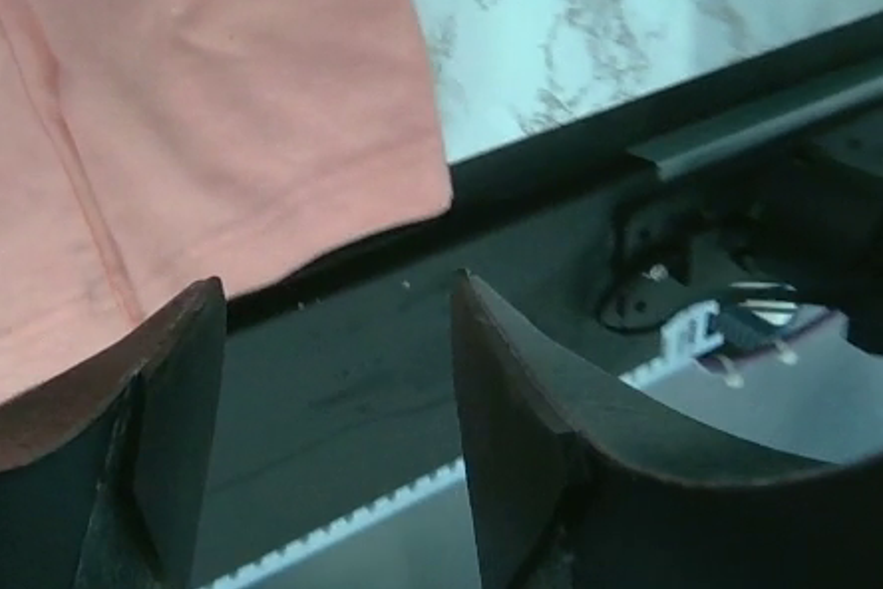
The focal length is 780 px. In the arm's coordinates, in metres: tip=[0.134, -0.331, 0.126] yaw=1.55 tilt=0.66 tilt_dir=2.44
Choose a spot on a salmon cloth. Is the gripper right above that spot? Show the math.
Salmon cloth: pixel (58, 44)
Where the gripper would land: (173, 140)
Offset right in the picture ~ -0.031 m
Offset up in the picture ~ 0.033 m
Picture right, in the arm's axes = (cos(yaw), sin(yaw)) = (cos(1.55), sin(1.55)) = (0.021, 1.000)
Picture up, in the arm's axes = (-sin(yaw), cos(yaw)) = (-1.000, 0.021)
Move = offset right * picture right + offset up * picture up = -0.031 * (0.021, 1.000) + 0.033 * (-1.000, 0.021) = (-0.034, -0.030) m
New position = tip + move = (0.134, -0.331) + (-0.034, -0.030) = (0.100, -0.361) m
Distance to move = sqrt((-0.034)**2 + (-0.030)**2) = 0.045 m
Lined up (within 0.02 m)? 0.045 >= 0.02, so no
